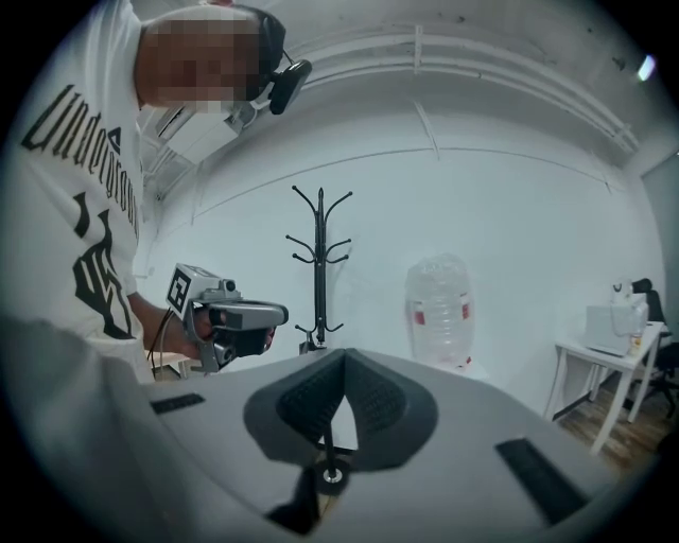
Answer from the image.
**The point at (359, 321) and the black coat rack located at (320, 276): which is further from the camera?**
The point at (359, 321).

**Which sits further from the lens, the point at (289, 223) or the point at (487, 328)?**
The point at (289, 223).

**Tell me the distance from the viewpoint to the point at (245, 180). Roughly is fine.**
1282 millimetres.

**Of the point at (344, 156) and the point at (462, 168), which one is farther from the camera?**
The point at (344, 156).

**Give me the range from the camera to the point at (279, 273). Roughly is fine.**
1059 millimetres.

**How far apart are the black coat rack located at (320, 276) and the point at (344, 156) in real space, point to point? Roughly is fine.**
908 millimetres.

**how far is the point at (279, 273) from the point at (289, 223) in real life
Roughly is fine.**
357 millimetres.

